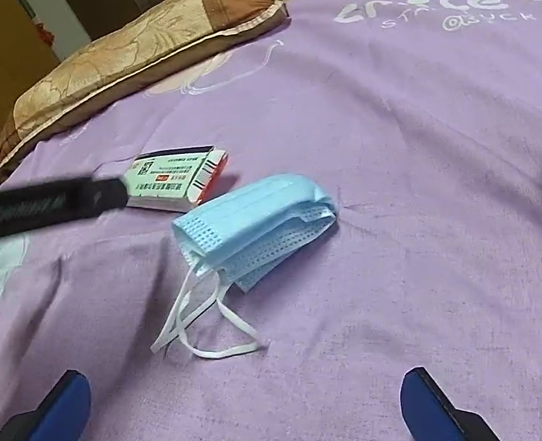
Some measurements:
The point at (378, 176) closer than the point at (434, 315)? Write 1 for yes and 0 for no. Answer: 0
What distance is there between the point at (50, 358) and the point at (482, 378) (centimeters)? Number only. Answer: 23.0
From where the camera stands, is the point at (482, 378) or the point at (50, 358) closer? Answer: point at (482, 378)
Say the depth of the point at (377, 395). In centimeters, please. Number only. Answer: 12.4
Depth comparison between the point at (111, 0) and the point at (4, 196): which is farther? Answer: point at (111, 0)
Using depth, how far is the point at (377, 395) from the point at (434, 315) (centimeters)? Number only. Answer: 3.8
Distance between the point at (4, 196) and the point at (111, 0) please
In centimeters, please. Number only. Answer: 241.8
